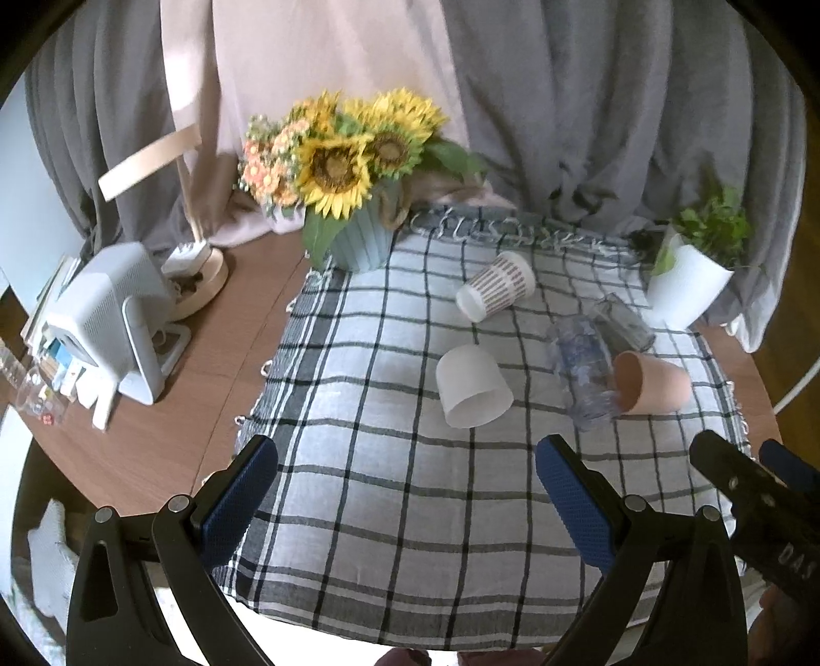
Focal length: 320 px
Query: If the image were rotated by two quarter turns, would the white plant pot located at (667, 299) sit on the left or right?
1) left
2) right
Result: 1) left
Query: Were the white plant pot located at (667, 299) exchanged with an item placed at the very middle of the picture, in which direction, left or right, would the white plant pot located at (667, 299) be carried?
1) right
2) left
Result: 2) left
